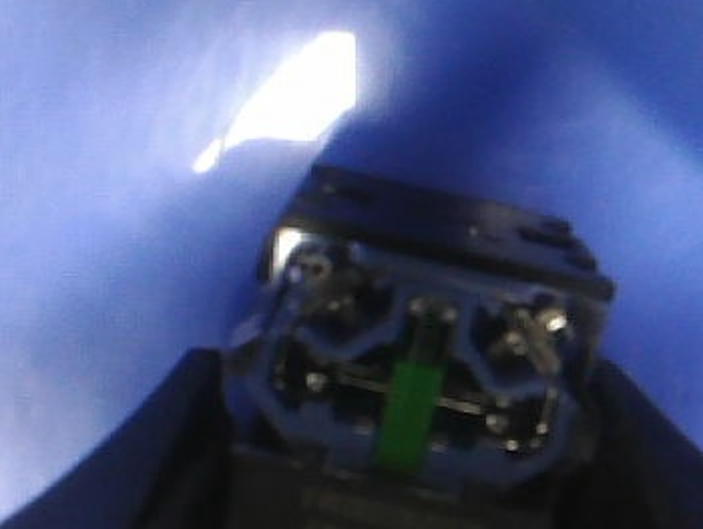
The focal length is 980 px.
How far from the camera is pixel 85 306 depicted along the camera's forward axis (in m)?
0.134

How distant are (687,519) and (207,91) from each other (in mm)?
75

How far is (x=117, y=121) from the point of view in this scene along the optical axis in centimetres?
12.6

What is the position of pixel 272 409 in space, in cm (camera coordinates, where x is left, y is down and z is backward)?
(0.8, 1.5, -10.5)

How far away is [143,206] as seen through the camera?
0.424ft

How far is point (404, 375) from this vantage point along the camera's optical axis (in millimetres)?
103

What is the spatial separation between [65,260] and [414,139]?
0.161ft

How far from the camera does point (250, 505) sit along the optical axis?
107mm

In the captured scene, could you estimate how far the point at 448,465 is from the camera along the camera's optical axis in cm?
10.4

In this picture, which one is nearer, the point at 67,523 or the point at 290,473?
the point at 67,523

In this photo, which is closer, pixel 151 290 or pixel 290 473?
pixel 290 473

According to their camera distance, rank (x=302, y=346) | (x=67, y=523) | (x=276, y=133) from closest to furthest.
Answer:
1. (x=67, y=523)
2. (x=302, y=346)
3. (x=276, y=133)

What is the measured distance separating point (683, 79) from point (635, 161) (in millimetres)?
12

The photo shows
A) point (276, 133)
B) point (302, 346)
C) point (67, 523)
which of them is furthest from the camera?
point (276, 133)

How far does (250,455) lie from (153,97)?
47mm

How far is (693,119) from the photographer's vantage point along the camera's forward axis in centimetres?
11.6

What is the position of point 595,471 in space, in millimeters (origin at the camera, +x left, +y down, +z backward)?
(-26, 22, -104)

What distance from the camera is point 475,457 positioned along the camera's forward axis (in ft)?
0.340

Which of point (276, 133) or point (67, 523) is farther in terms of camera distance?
point (276, 133)

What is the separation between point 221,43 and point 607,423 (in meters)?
0.064

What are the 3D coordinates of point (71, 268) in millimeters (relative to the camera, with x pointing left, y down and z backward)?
(37, 0, -133)

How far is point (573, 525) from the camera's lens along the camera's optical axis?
0.108 metres

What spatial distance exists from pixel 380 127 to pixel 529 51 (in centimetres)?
2.1
